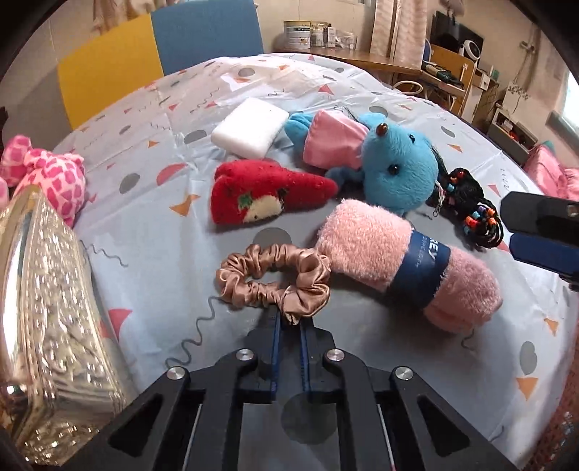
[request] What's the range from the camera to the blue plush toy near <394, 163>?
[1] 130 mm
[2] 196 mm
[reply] 1
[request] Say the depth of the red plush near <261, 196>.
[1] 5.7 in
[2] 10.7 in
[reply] 1
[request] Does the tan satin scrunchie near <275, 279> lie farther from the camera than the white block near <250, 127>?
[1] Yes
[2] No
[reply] 2
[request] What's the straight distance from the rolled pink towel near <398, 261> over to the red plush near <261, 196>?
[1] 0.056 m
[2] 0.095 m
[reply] 2
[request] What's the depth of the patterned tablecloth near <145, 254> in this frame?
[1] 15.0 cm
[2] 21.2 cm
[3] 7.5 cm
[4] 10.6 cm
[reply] 1
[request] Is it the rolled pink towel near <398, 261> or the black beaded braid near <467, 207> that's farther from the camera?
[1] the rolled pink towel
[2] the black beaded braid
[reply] 2
